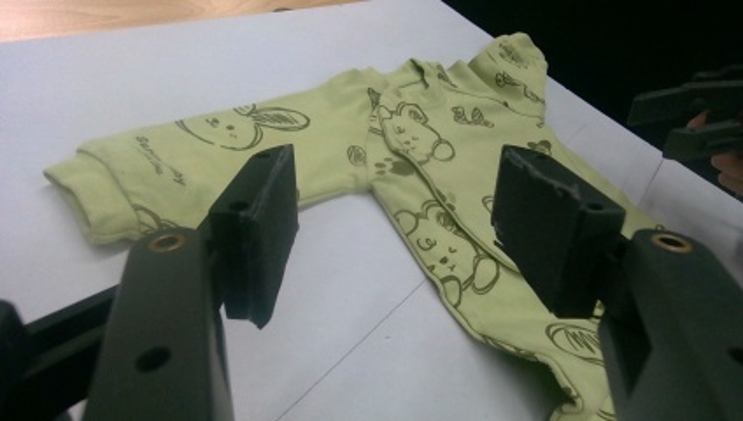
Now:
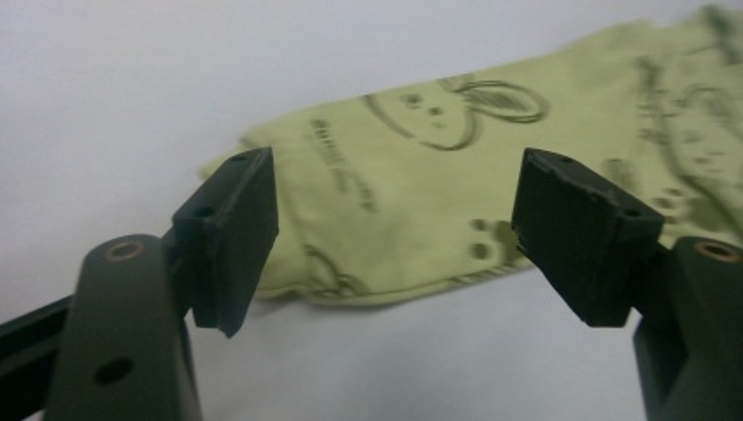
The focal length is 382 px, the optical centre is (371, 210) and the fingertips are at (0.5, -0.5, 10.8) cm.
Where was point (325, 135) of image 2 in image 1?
[146, 146]
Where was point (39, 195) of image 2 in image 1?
out of view
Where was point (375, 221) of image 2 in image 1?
[185, 189]
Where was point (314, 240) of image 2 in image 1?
[140, 201]
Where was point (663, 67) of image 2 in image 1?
[383, 92]
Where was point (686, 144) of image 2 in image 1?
[398, 134]
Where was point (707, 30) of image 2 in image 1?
[414, 73]
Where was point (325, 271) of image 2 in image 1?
[148, 217]
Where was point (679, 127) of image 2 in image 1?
[392, 124]
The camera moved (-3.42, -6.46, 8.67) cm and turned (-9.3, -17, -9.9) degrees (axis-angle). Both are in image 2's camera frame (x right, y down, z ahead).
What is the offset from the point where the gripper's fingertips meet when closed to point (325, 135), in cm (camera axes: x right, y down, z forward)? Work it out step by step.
Match in image 1: (146, 146)
Lens distortion: small
Corrected for the turn = (146, 146) rotated by (9.3, 17, 9.9) degrees = (290, 65)
Shift in y = 65 − 135 = -70 px
Pixels from centre = 65 − 210 = -145 px
Depth = (focal length × move down − pixels from centre × move ahead) / shift = (382 × (-6.46) − (-145) × 8.67) / (-70) = (-2467.72 − (-1257.15)) / (-70) = -1210.57 / (-70) = 17.3 cm
Right of the camera = (x − centre x) × depth / focal length = (325 − 371) × 17.3 / 382 = -2.1 cm
Down from the camera = (y − centre y) × depth / focal length = (135 − 210) × 17.3 / 382 = -3.4 cm
From the fingertips = (right, down, depth) − fingertips = (-2.1, -3.4, 17.3) − (0.5, -0.5, 10.8) = (-2.6, -2.9, 6.5) cm
Between the fingers? no
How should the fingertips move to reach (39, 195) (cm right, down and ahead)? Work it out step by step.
Match in image 1: out of view, so can't triangulate
Depth by eye ≈ 13.5 cm
Right of the camera ≈ -11.9 cm
Down from the camera ≈ -0.5 cm
From the fingertips = (right, down, depth) − fingertips = (-11.9, -0.5, 13.5) − (0.5, -0.5, 10.8) = (-12.4, 0.0, 2.7) cm
Between the fingers? no
